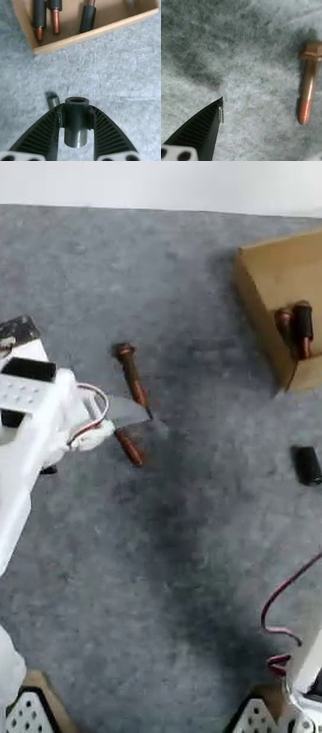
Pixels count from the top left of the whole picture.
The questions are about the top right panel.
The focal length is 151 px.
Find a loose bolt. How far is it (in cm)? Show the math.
Pixel: (310, 87)
Edges: (296, 108), (319, 40)
Apparent span = sqrt((319 - 296)**2 + (108 - 40)**2) = 72 px
Physical span ~ 6.2 cm
Distance from the camera = focal length * physical span / apparent span = 151 * 6.2 / 72 = 13.0 cm
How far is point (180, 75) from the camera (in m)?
0.125
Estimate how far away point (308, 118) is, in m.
0.135
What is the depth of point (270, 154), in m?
0.158
